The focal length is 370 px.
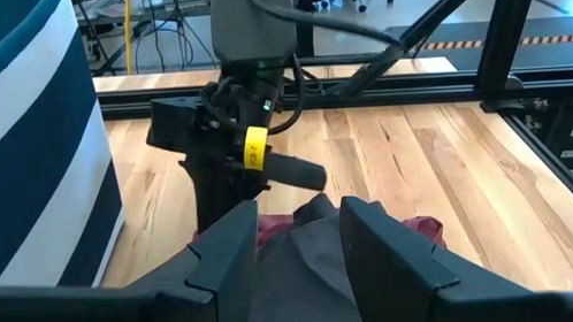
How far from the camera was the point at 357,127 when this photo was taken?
579 millimetres

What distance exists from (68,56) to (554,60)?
2.94m

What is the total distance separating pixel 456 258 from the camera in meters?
0.07

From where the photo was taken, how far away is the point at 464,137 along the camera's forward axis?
21.39 inches

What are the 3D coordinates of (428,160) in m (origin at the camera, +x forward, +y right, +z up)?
(0.506, 0.189, 0.001)

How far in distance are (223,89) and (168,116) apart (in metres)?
0.05

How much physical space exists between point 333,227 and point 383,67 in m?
0.37

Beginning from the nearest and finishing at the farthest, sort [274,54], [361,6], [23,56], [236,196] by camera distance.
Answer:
[23,56] < [274,54] < [236,196] < [361,6]

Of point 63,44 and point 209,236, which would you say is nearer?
point 209,236

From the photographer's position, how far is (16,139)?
0.20 m

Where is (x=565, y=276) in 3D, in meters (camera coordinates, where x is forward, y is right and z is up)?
(0.359, 0.259, -0.107)

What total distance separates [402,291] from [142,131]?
59.1cm

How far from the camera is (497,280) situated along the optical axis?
6.3cm

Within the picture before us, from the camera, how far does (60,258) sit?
26.6cm

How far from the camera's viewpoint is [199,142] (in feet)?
0.94

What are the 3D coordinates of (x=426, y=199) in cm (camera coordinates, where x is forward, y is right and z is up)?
(44.9, 16.4, -4.5)

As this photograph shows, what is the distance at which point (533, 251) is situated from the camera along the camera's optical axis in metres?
0.38

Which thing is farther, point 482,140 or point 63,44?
point 482,140

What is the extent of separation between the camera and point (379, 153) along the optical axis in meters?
0.52

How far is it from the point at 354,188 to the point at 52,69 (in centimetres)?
34.8

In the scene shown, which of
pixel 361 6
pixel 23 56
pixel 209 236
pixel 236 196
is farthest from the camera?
pixel 361 6

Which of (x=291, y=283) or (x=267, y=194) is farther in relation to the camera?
(x=267, y=194)
